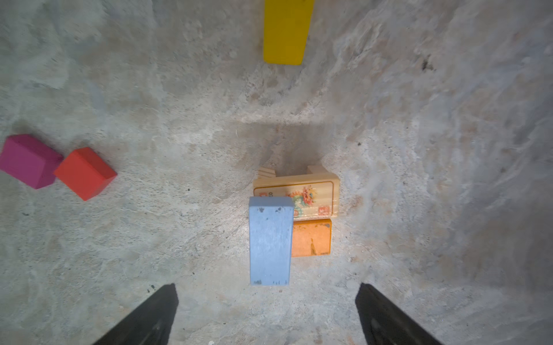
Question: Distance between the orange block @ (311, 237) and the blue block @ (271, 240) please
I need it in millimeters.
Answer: approx. 36 mm

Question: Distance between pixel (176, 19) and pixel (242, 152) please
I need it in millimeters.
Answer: approx. 99 mm

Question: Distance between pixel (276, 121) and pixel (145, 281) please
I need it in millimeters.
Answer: approx. 212 mm

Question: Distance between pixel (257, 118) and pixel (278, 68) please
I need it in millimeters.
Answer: approx. 39 mm

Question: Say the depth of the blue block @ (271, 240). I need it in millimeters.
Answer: approx. 128 mm

